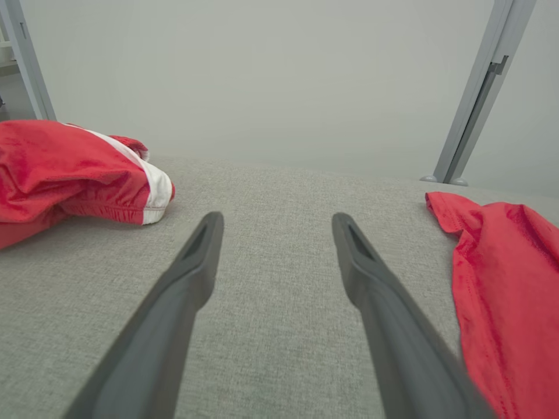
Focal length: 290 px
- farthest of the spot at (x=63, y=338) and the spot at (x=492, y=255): spot at (x=492, y=255)
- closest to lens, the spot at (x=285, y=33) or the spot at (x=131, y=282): spot at (x=131, y=282)
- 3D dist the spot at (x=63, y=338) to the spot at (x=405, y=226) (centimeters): 27.4
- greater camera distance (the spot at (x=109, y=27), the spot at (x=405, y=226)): spot at (x=109, y=27)
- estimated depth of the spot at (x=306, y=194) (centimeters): 31.3
